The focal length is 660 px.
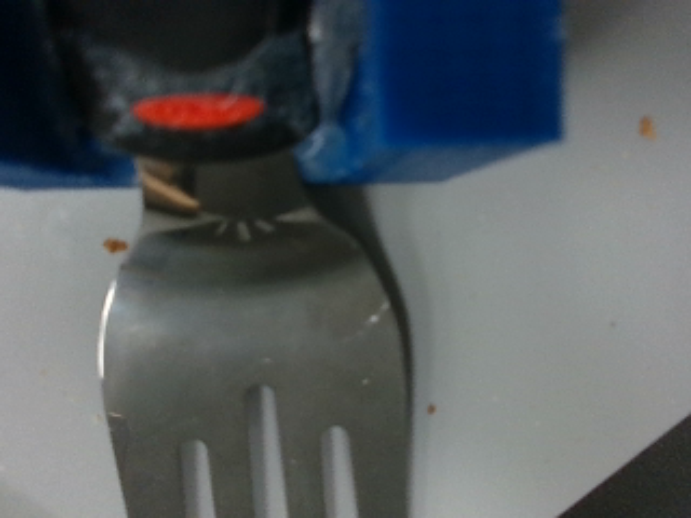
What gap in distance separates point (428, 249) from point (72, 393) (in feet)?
0.184

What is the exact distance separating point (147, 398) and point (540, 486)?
0.065m

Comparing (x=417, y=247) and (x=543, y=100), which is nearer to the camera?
(x=543, y=100)

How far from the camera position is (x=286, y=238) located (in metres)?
0.078

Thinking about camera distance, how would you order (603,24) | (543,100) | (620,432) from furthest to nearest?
(620,432) > (603,24) > (543,100)

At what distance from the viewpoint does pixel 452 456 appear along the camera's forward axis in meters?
0.107

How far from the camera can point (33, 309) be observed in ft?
0.304

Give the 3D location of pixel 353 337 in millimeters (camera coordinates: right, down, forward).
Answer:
(0, 11, 93)

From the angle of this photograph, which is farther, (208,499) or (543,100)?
(208,499)

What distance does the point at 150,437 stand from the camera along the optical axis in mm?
88

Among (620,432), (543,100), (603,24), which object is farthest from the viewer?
(620,432)

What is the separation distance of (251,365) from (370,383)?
19 mm

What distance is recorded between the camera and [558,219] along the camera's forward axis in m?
0.095

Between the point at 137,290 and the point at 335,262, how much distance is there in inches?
0.97

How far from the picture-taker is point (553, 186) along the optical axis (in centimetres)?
9.4

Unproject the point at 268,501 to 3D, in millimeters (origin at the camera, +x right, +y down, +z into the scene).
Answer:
(-13, 38, 103)

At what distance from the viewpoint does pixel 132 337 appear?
0.273 feet

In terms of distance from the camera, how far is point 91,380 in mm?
96

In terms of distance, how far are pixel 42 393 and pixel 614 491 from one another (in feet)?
0.303

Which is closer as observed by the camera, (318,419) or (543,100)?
(543,100)

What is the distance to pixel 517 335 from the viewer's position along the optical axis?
10.1 cm

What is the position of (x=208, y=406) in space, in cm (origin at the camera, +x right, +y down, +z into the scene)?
(-1.9, 2.0, 8.7)

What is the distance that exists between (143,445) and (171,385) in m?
0.010
